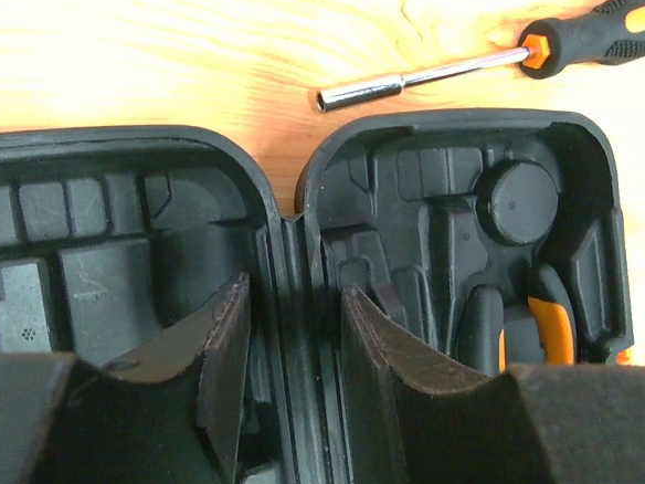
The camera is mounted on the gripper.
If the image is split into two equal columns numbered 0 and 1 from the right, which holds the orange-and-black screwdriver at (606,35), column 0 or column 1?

column 0

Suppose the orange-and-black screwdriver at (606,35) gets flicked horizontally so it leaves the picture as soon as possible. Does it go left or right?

right

